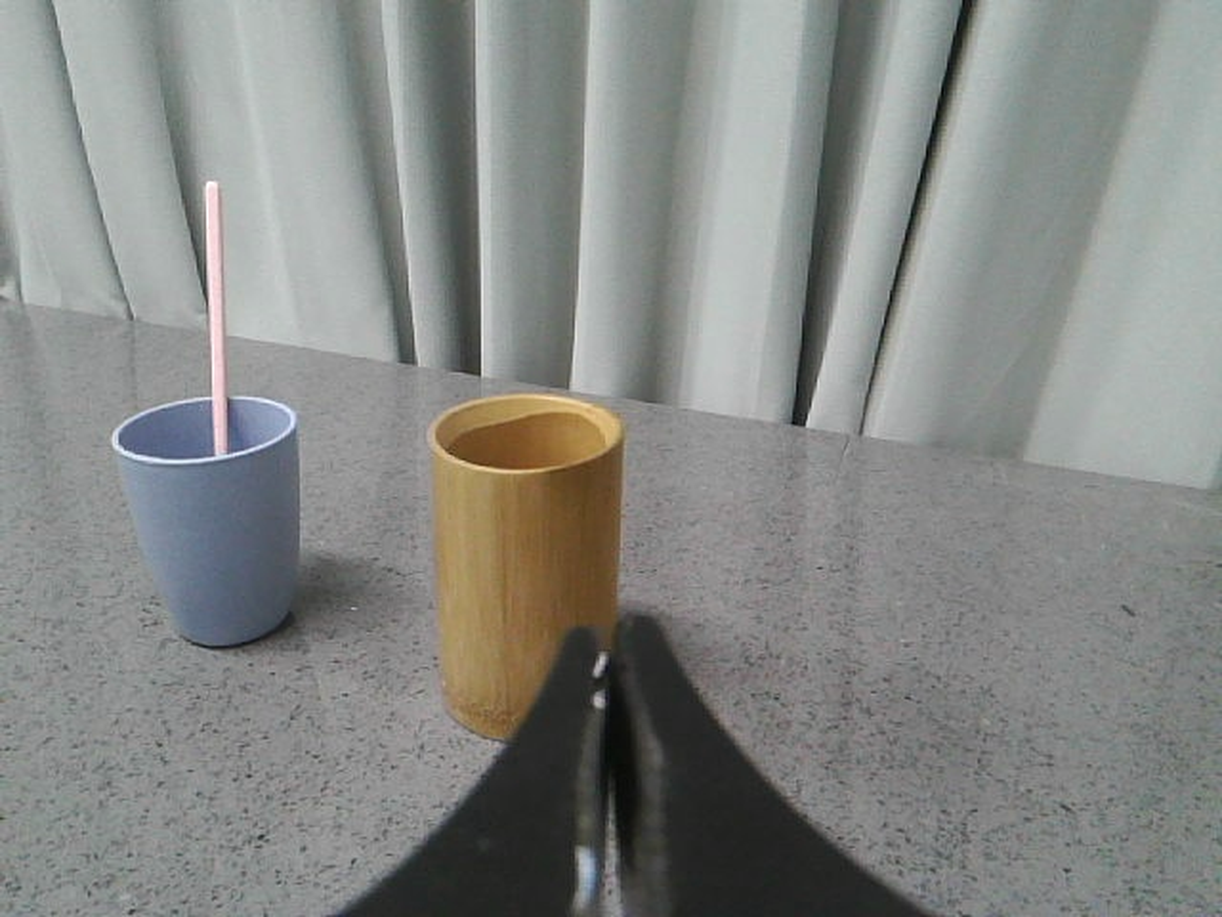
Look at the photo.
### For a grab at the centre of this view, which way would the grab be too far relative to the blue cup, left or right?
right

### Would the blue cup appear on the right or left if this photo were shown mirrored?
right

